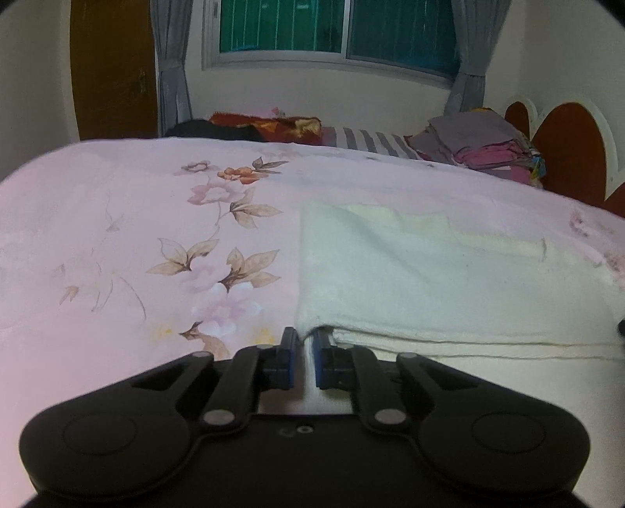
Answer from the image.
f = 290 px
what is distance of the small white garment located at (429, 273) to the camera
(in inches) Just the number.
8.1
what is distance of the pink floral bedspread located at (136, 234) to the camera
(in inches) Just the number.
9.0
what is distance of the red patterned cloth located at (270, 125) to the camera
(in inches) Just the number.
48.1
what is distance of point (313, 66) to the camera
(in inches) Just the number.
58.0
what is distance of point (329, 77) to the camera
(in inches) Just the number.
59.3
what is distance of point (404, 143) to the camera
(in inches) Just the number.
58.5
